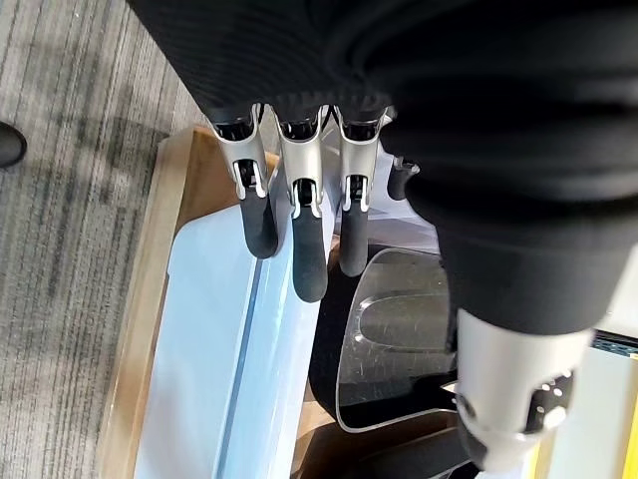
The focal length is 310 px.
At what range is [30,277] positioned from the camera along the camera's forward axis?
504 mm

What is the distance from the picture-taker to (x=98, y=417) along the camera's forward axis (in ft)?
1.90

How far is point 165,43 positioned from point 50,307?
63.5cm

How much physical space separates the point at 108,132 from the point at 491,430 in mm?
680

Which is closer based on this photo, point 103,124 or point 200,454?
point 200,454

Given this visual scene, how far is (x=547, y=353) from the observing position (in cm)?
5.9

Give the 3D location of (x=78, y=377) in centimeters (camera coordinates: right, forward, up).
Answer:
(-43.9, 55.3, -21.3)

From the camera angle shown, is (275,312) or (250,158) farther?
(275,312)

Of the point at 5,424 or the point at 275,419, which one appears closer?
the point at 275,419

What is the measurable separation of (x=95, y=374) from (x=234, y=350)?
1.816 feet

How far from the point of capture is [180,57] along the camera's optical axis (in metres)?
0.07

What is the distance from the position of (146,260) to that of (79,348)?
21.2 centimetres

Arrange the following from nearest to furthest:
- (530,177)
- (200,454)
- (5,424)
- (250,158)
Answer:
(530,177)
(250,158)
(200,454)
(5,424)

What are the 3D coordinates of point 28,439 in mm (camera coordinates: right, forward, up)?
(-504, 521, -308)

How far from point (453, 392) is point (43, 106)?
0.77m

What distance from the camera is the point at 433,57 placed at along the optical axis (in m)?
0.05

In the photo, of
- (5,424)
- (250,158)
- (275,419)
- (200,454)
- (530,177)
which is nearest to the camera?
(530,177)

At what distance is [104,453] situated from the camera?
22.74 inches

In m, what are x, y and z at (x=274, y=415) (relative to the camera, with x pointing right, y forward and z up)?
(-0.024, 0.149, -0.075)

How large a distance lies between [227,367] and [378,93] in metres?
0.17

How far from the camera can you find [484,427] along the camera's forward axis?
73 mm

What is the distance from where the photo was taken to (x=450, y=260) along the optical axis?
6.5cm

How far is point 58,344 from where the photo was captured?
53.3cm
